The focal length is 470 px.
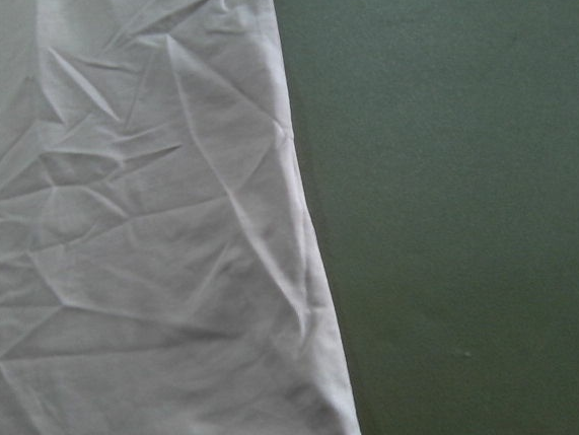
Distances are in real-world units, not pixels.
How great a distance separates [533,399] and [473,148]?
0.092 m

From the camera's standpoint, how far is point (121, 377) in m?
0.175

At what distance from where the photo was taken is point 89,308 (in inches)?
7.26

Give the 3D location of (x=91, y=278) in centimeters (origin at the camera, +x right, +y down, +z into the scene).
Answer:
(-7.8, 2.4, 18.8)

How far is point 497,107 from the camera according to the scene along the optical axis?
0.606ft

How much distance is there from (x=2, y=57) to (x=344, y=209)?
179 millimetres

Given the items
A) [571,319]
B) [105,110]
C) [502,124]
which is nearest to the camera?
[571,319]

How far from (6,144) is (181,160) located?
83mm

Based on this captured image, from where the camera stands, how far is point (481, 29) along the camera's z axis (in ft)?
0.641

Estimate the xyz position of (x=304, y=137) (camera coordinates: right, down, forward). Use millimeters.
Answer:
(6, -33, 193)

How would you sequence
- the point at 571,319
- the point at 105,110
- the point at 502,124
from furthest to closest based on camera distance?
the point at 105,110
the point at 502,124
the point at 571,319

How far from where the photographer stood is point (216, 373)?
0.558 ft

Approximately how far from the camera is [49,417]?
17.5 centimetres

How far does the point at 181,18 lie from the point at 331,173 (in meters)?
0.104

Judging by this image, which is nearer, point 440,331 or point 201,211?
point 440,331

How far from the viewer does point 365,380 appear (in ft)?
0.534

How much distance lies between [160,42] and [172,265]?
10.4 cm

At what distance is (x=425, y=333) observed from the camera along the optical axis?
0.540 ft

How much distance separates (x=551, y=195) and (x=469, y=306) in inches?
2.06

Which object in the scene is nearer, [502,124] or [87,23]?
[502,124]

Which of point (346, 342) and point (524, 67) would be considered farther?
point (524, 67)

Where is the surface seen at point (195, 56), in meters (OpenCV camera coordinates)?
(-0.042, -0.072, 0.210)

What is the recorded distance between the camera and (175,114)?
0.204 m
